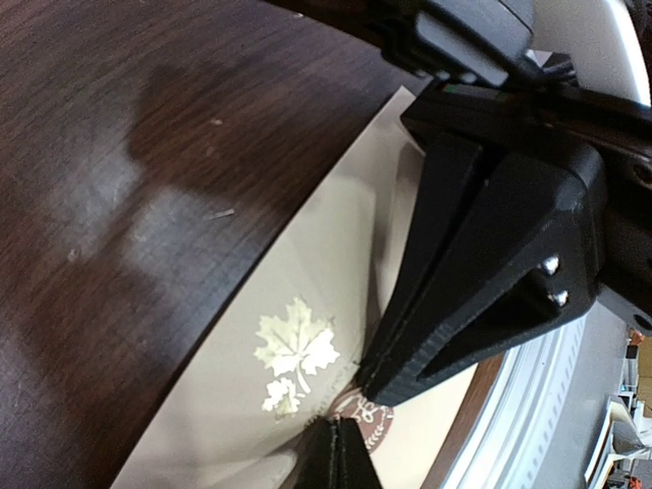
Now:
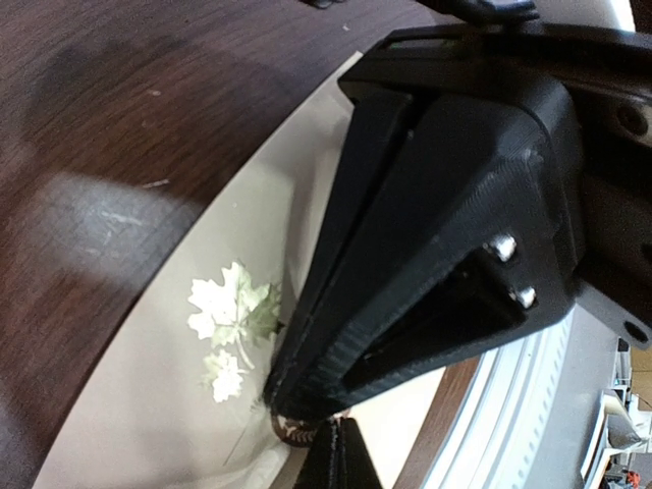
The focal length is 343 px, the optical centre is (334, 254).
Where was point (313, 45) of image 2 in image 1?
[360, 70]
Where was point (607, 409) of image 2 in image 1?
[613, 415]
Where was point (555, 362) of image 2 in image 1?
[566, 369]
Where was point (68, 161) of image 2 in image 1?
[135, 191]
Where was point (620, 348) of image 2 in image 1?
[629, 355]
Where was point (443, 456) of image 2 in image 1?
[463, 458]
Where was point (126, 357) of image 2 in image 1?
[197, 377]
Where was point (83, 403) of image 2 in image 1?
[154, 421]
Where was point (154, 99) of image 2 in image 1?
[216, 128]
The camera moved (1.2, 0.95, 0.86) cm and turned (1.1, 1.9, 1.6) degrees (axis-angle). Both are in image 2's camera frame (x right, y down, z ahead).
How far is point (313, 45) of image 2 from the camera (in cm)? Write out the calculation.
Same point in image 1: (360, 70)
Lens distortion: too large to triangulate
Estimated depth ≈ 11.1 cm
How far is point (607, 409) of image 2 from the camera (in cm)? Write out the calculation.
Same point in image 1: (613, 415)
Lens distortion: too large to triangulate
Estimated depth ≈ 33.9 cm
